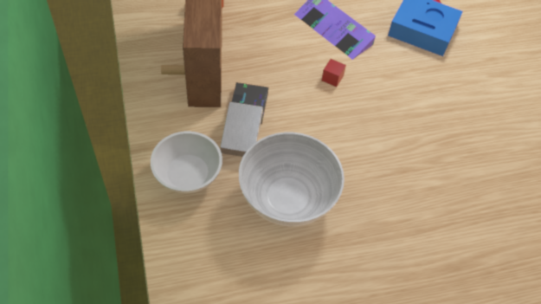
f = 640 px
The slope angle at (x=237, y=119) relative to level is 13 deg.
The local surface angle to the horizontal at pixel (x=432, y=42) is 89 deg.
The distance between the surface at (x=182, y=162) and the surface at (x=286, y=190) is 179 mm.
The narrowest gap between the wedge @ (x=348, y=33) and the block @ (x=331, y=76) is 46 mm.
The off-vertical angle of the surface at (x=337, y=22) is 68 deg.
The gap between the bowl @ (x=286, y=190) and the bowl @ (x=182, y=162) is 36 mm.
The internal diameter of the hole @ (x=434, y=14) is 36 mm.
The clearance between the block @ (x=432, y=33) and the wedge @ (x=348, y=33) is 39 mm.
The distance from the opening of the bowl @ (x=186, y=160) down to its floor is 35 mm.
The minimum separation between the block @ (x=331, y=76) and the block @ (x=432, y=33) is 142 mm.
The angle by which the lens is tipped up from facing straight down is 34 deg.
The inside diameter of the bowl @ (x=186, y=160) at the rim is 106 mm.
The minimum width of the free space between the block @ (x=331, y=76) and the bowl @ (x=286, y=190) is 174 mm.
